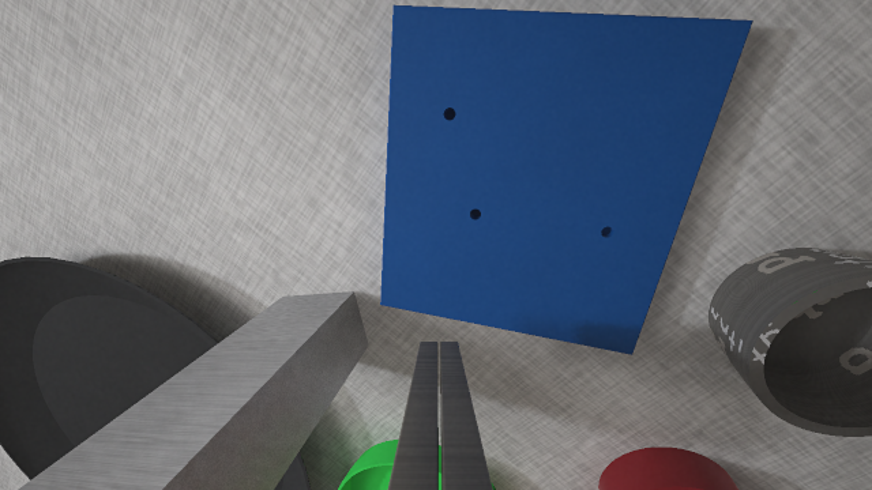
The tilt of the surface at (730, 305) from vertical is 7°.
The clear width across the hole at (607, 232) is 4 millimetres.
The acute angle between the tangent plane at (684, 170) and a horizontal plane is 0°.
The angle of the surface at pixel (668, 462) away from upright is 0°.
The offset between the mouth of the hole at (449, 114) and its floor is 5 millimetres.
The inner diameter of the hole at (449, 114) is 4 millimetres.
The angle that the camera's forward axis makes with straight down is 22°.
